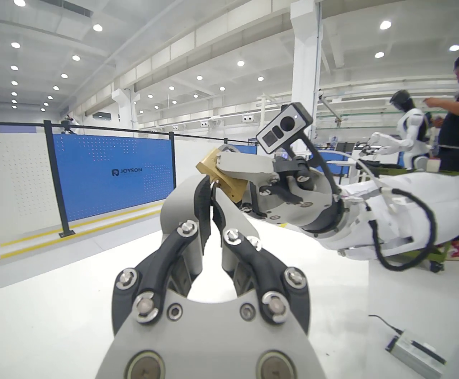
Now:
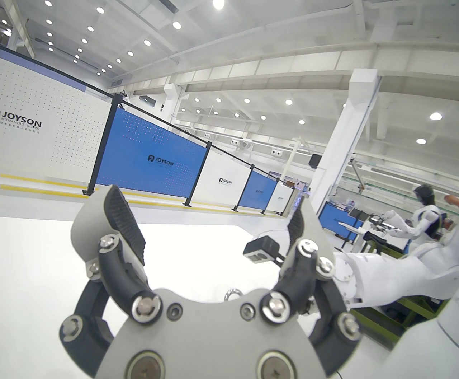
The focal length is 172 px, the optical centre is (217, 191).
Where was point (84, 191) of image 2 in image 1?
[60, 234]
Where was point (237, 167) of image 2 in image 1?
[212, 146]
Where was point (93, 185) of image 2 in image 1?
[66, 224]
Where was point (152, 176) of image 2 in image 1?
[126, 189]
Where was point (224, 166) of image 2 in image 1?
[197, 151]
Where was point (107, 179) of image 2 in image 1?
[83, 212]
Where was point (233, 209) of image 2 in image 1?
hidden
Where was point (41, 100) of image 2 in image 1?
out of view
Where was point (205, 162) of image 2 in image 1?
[175, 153]
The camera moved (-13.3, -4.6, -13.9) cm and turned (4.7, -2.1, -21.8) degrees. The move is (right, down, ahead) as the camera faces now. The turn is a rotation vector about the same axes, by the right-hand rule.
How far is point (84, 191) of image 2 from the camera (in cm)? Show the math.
Same point in image 1: (60, 234)
Lens distortion: too large to triangulate
Depth: about 187.1 cm
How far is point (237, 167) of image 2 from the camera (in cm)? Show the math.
Same point in image 1: (212, 146)
Lens distortion: small
With the camera's turn undone = (212, 146) rotated by (-4.7, 2.1, 21.8) degrees = (232, 163)
Parallax in x = 232 - 237 = -5 px, too small to triangulate
Depth: about 349.6 cm
